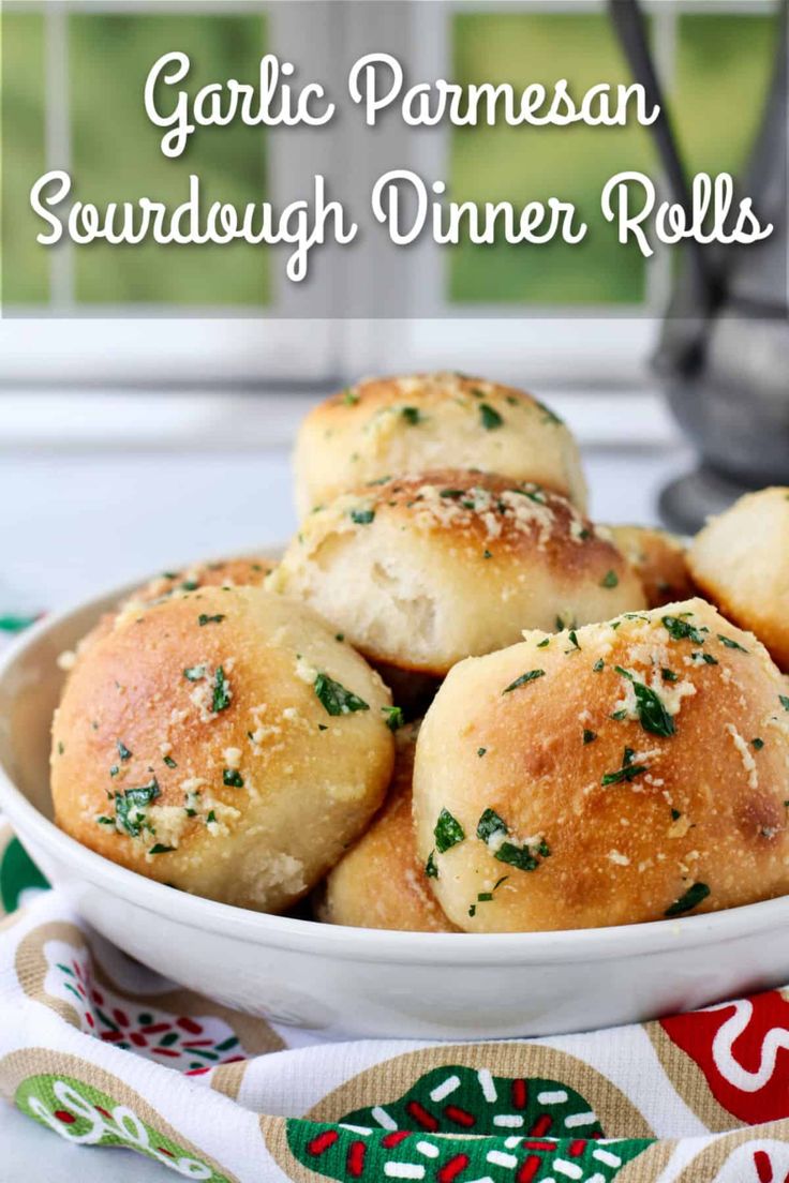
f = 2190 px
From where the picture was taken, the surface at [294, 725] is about 0.425 meters away.
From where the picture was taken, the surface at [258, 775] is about 0.422 meters away.
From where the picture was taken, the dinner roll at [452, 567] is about 0.439 meters away.
